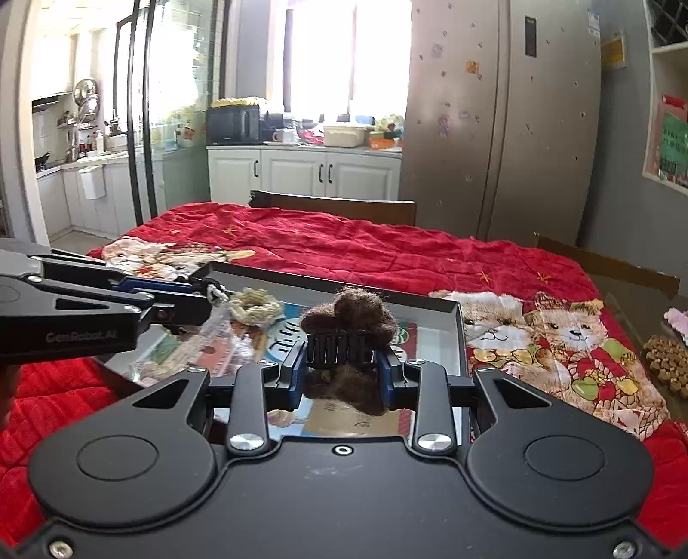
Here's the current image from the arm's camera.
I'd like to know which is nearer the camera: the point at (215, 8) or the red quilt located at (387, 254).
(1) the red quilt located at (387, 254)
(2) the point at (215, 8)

(1) the red quilt located at (387, 254)

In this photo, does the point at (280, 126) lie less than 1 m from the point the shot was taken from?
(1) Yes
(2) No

(2) No

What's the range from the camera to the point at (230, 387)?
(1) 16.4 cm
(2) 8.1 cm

(2) 8.1 cm

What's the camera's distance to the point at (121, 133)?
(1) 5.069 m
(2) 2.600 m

(2) 2.600 m

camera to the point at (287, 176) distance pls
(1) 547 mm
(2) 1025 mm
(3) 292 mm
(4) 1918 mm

(4) 1918 mm

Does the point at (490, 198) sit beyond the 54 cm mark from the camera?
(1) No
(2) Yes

(2) Yes

